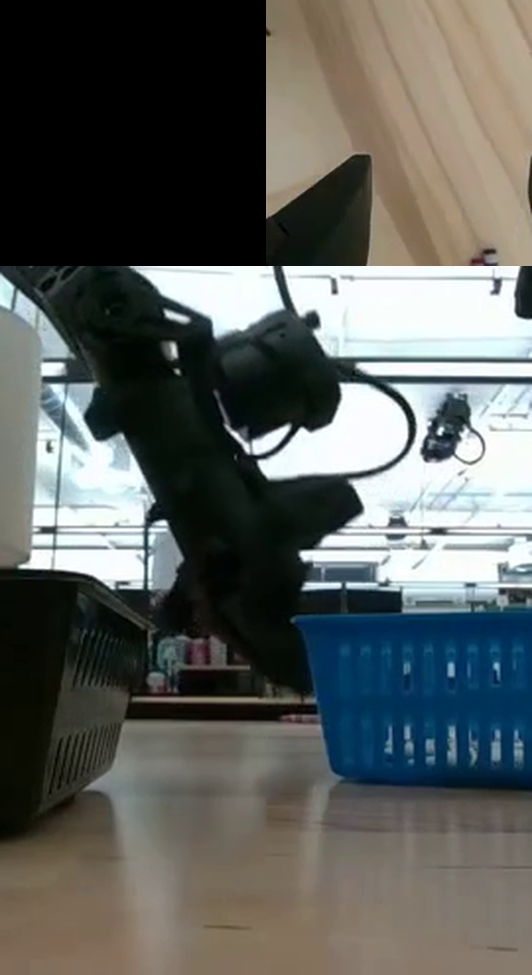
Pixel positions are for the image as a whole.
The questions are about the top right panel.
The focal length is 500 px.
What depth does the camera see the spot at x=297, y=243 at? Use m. 0.067 meters.
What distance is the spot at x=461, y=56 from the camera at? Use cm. 35.3 centimeters.
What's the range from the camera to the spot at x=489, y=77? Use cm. 35.0 centimeters.
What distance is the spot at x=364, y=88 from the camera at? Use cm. 34.8 centimeters.
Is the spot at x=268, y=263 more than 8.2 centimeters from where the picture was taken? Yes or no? No.
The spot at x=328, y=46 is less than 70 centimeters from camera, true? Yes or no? Yes.
